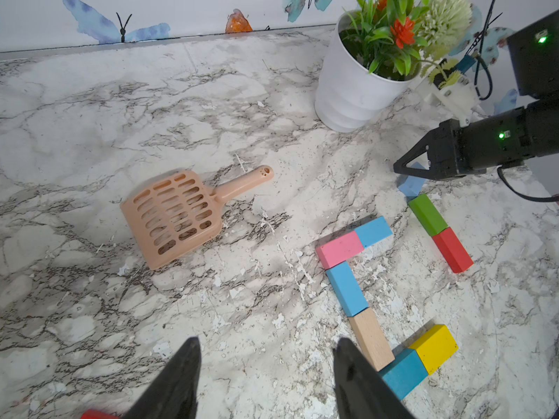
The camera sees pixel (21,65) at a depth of 29.6cm.
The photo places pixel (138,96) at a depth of 32.9cm.
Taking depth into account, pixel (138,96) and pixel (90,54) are 9.5cm apart.
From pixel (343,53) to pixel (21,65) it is 42.4cm.
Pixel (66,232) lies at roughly 24.3cm from the camera.
